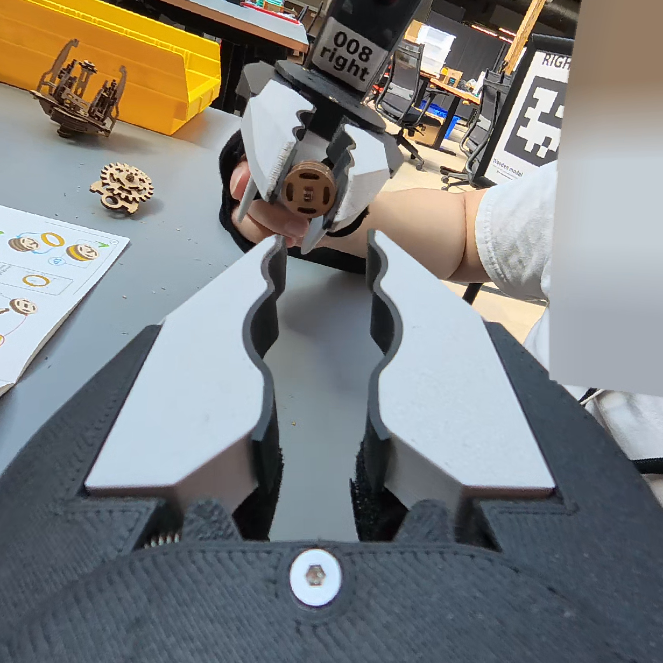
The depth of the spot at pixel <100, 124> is 441 millimetres.
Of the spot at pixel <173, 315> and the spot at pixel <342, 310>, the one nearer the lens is the spot at pixel <173, 315>.
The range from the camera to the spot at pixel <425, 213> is 413 millimetres.
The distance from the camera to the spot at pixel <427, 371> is 84 millimetres.
